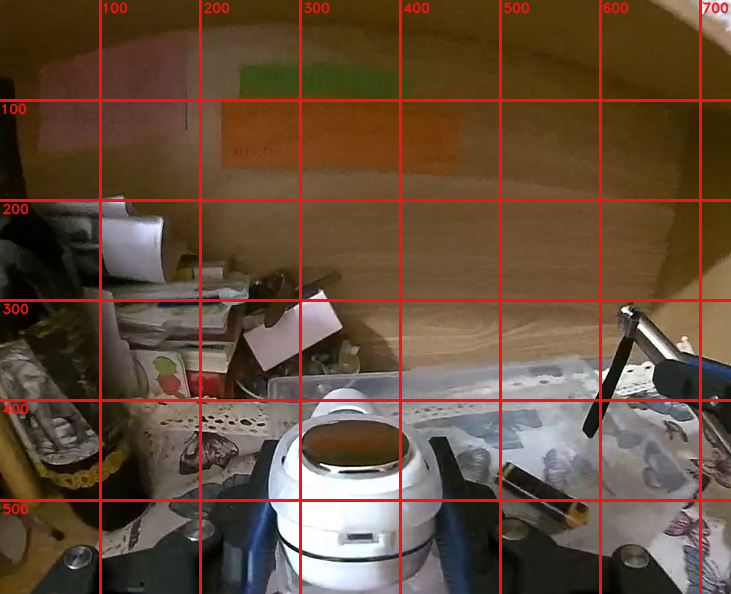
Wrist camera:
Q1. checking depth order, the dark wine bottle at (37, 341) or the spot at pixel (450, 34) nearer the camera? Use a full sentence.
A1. Of the dark wine bottle at (37, 341) and the spot at pixel (450, 34), the shallower in depth is the dark wine bottle at (37, 341).

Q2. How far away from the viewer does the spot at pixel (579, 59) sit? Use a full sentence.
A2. The spot at pixel (579, 59) has a depth from the camera of 31.3 cm.

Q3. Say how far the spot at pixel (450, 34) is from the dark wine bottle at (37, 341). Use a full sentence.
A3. The 3D distance between the spot at pixel (450, 34) and the dark wine bottle at (37, 341) comes to 38.1 cm.

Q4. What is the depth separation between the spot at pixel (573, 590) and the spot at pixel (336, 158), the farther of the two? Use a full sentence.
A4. The distance from the camera to the spot at pixel (336, 158) exceeds that to the spot at pixel (573, 590) by 29.4 cm.

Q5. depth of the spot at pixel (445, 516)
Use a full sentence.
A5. The z-distance from the camera to the spot at pixel (445, 516) is 8.4 cm.

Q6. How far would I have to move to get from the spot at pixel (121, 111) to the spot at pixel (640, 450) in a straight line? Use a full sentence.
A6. Going straight from the spot at pixel (121, 111) to the spot at pixel (640, 450) covers 56.7 cm.

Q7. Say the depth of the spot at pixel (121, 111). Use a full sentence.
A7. In this image, the depth of the spot at pixel (121, 111) is roughly 29.1 cm.

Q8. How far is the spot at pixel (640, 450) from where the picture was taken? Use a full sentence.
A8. Relative to the camera, the spot at pixel (640, 450) sits at a depth of 32.1 cm.

